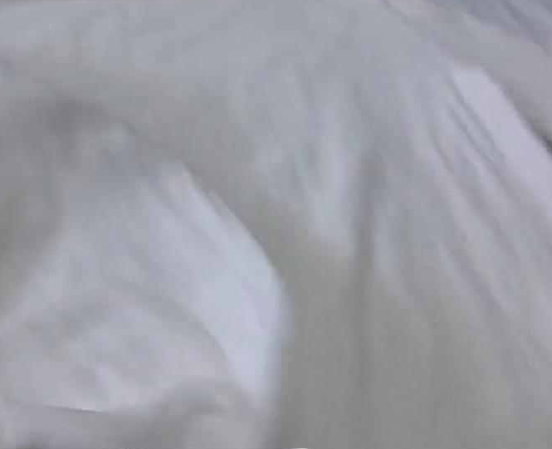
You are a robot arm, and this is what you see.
<question>the depth at the point at (x=356, y=59)? Reply in plain English.</question>
<answer>About 39.0 cm from the camera.</answer>
<question>Could you tell me how far apart the point at (x=356, y=59) and the point at (x=455, y=358) really are? Reply in plain English.</question>
<answer>Straight line: 21.5 cm.</answer>
<question>Which one is farther, camera-wise: the point at (x=531, y=370) or the point at (x=526, y=9)? Reply in plain English.</question>
<answer>The point at (x=526, y=9).</answer>
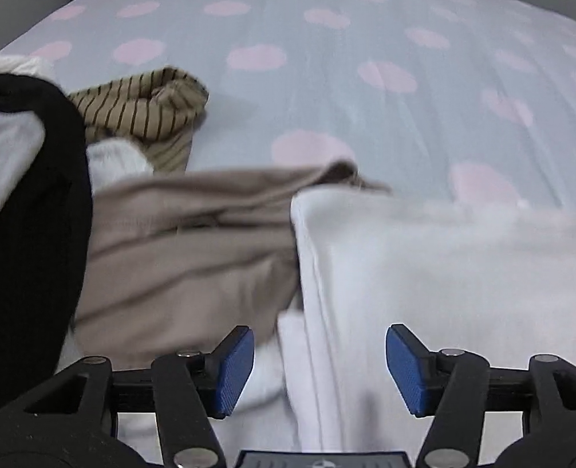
<question>the depth at the point at (x=381, y=354)? Reply in plain English.</question>
<answer>About 23.2 cm from the camera.</answer>
<question>Could you tell me how far apart the point at (x=10, y=327) and the point at (x=518, y=117) really are? Reply in plain English.</question>
<answer>Straight line: 51.4 cm.</answer>
<question>Which one is farther, camera-wise: the point at (x=452, y=274) or the point at (x=405, y=29)? Reply in plain English.</question>
<answer>The point at (x=405, y=29).</answer>
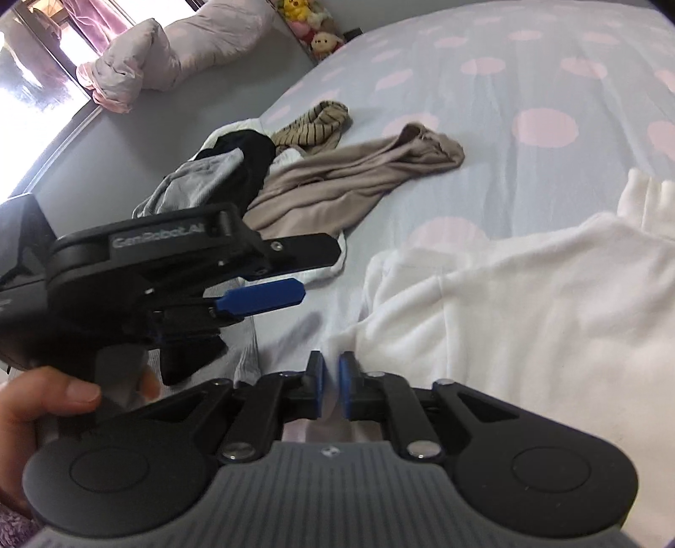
<question>the depth at the point at (x=144, y=87)? Reply in plain English.</question>
<answer>About 94.8 cm from the camera.</answer>
<question>Could you tell me how far apart the point at (x=335, y=14) and the point at (x=376, y=221) really are? Reply in plain English.</question>
<answer>Straight line: 203.3 cm.</answer>
<question>Which one is farther, camera-wise: the point at (x=376, y=221) or the point at (x=63, y=302)? Reply in plain English.</question>
<answer>The point at (x=376, y=221).</answer>
